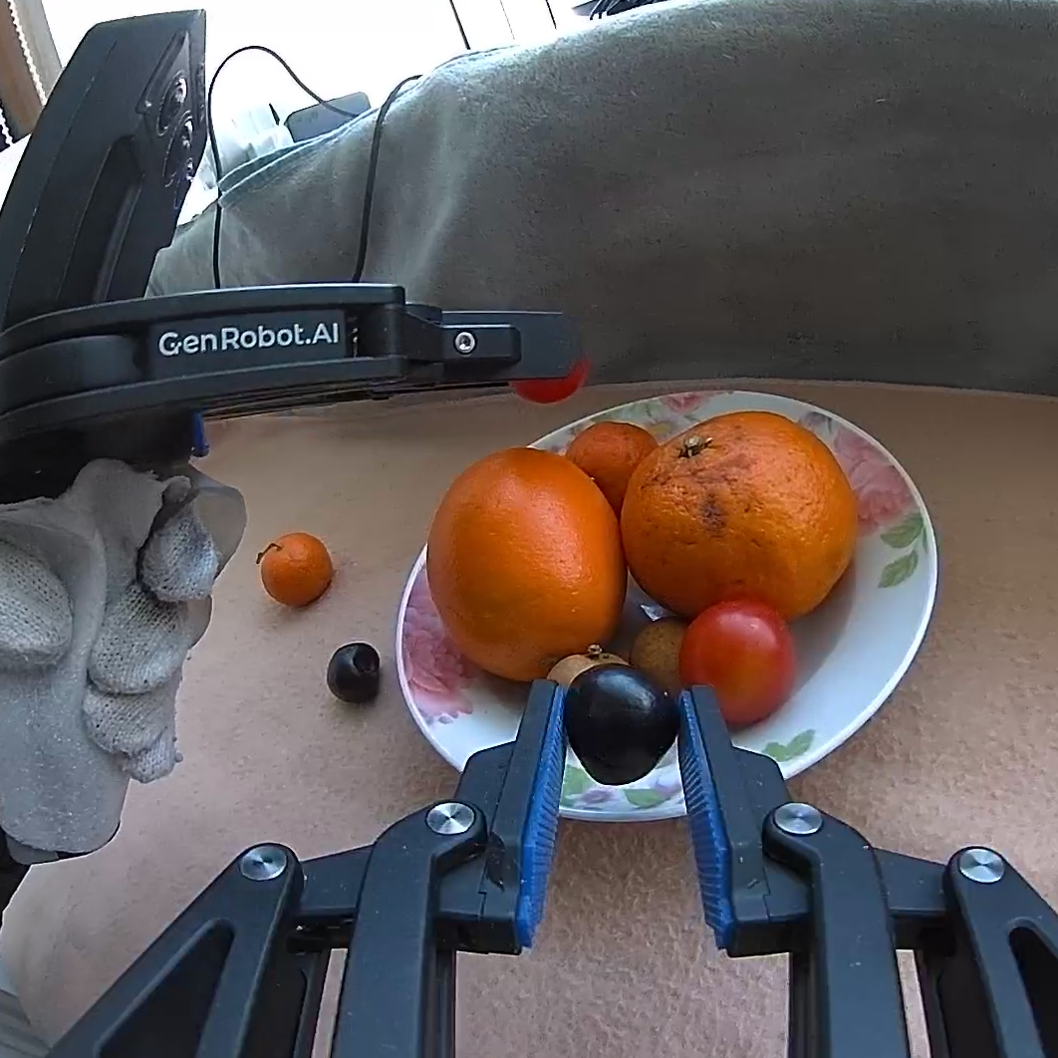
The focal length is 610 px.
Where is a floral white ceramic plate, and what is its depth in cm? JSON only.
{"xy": [911, 556], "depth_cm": 16.7}
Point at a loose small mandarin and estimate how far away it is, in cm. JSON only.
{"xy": [295, 568], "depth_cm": 26.7}
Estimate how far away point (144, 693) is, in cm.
11.6
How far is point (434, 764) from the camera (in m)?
0.195
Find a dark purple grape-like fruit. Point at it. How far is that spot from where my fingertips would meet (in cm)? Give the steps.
Where the fingertips would meet: pixel (619, 714), depth ≈ 12.9 cm
Dark purple grape-like fruit: pixel (622, 725), depth ≈ 11.4 cm
Ahead = object depth − fingertip depth = 11.4 − 12.9 = -1.5 cm
Right of the fingertips ≈ 0.0 cm
Down from the fingertips ≈ -0.2 cm
Distance = √(ahead² + right² + down²) = √((-1.5)² + 0.0² + (-0.2)²) = 1.5 cm
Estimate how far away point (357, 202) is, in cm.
26.9
